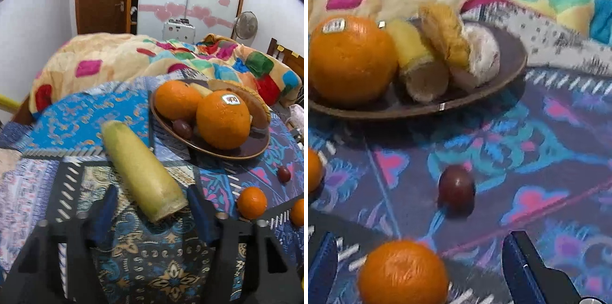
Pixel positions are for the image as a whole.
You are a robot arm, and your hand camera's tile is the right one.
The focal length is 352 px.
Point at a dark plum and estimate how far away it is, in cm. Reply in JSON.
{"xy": [456, 188], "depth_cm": 17.9}
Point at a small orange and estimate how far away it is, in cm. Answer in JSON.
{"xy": [403, 282], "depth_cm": 12.7}
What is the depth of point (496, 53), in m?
0.25
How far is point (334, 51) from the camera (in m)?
0.23
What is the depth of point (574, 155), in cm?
20.4
